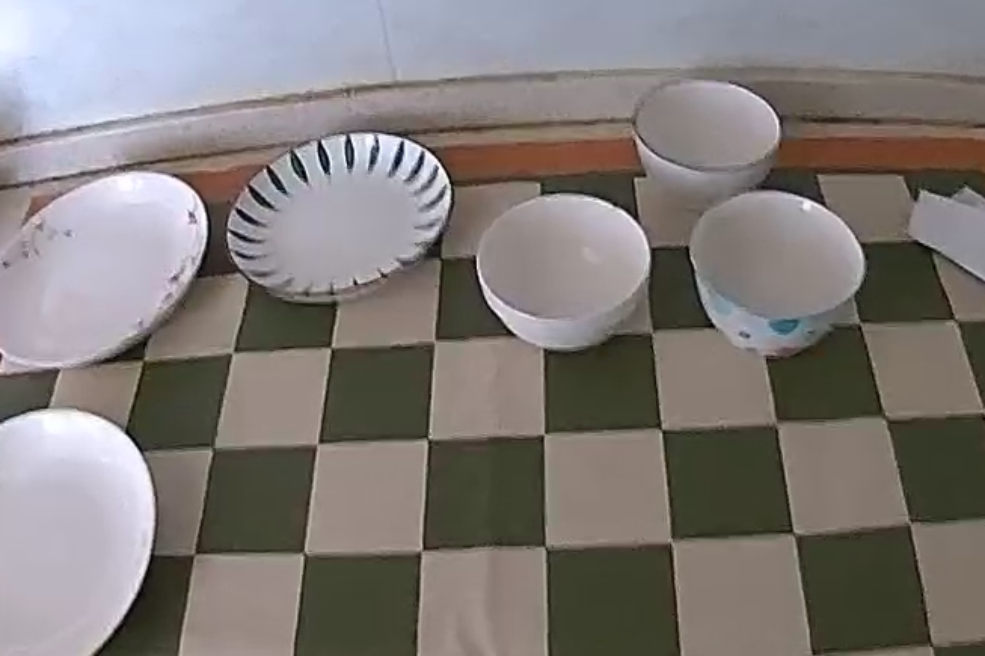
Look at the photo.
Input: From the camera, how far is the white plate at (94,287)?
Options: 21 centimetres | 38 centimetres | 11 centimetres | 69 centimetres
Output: 69 centimetres
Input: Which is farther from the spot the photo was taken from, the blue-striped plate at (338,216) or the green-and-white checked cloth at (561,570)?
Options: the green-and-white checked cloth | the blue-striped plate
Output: the blue-striped plate
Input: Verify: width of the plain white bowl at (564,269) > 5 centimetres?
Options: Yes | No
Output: Yes
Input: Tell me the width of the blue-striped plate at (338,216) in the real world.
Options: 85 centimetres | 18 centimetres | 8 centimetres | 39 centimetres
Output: 18 centimetres
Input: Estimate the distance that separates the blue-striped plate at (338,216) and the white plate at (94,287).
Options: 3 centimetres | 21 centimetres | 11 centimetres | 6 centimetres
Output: 21 centimetres
